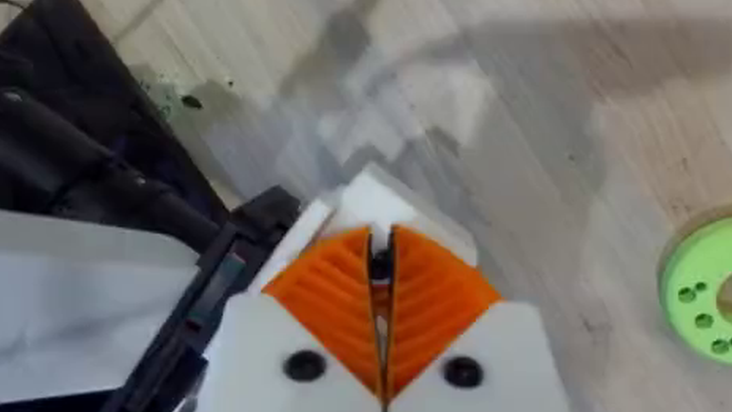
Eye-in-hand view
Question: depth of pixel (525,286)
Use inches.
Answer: It's roughly 14.7 inches from the lens.

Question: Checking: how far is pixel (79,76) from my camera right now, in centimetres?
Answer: Estimated at 39.1 centimetres.

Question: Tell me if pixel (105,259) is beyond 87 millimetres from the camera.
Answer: Yes.

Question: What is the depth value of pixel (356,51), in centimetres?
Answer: Roughly 36.0 centimetres.

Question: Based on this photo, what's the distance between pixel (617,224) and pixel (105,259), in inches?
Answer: My estimate is 11.6 inches.

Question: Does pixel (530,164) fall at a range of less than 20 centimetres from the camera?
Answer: No.

